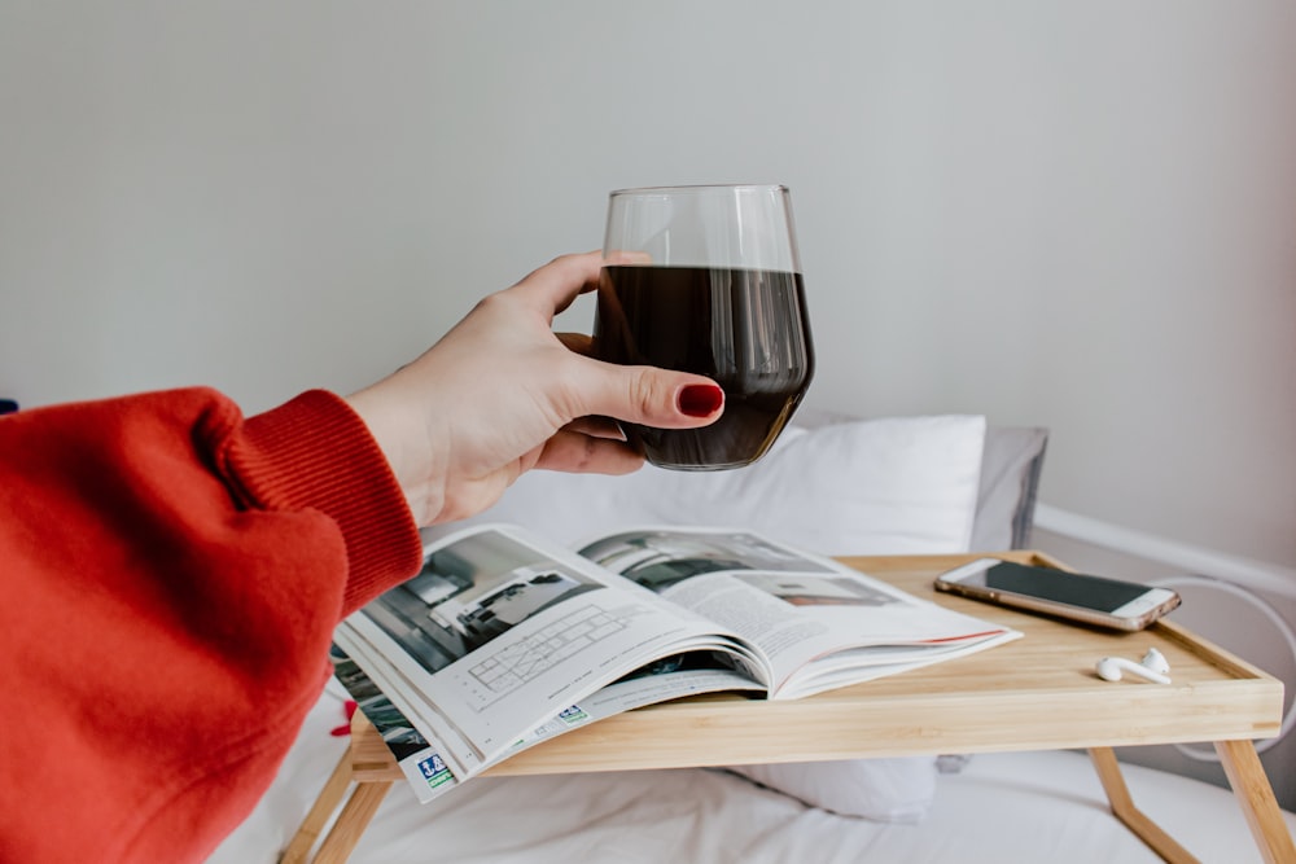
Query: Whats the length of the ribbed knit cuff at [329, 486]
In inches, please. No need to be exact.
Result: About 3in.
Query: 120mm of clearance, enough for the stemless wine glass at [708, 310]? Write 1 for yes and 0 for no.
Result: 1
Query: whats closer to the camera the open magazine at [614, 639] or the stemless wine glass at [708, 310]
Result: That's the stemless wine glass.
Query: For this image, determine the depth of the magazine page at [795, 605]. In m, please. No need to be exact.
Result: 0.77m, roughly.
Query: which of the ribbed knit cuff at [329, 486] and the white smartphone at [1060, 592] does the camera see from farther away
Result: The white smartphone is the farther one.
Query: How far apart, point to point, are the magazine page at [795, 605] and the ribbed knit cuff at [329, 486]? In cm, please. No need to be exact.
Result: About 32cm apart.
